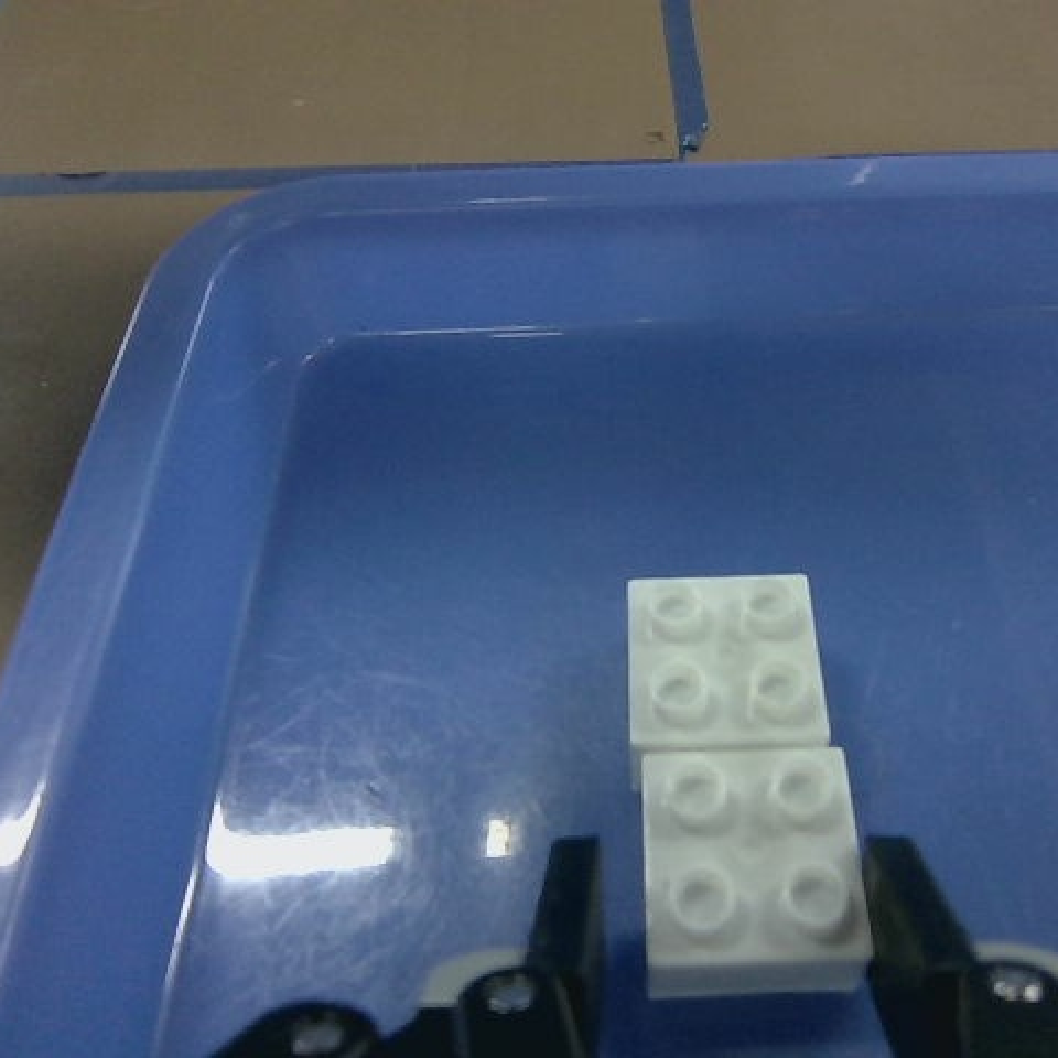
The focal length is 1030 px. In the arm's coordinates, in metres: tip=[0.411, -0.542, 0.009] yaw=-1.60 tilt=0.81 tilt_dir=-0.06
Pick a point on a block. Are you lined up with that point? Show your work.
Block: at (752, 876)
Spot straight below the gripper: (732, 898)
Error right in the picture ≈ 0.002 m
Error up in the picture ≈ -0.001 m
Picture right, in the arm's axes = (cos(yaw), sin(yaw)) = (cos(-1.60), sin(-1.60)) = (-0.029, -1.000)
Picture up, in the arm's axes = (-sin(yaw), cos(yaw)) = (1.000, -0.029)
Move = error right × picture right + error up × picture up = 0.002 × (-0.029, -1.000) + (-0.001) × (1.000, -0.029) = (-0.001, -0.002) m
New position = tip + move = (0.411, -0.542) + (-0.001, -0.002) = (0.410, -0.544) m
Length of the move = √((-0.001)² + (-0.002)²) = 0.002 m
Lined up (within 0.02 m)? 0.002 < 0.02, so yes
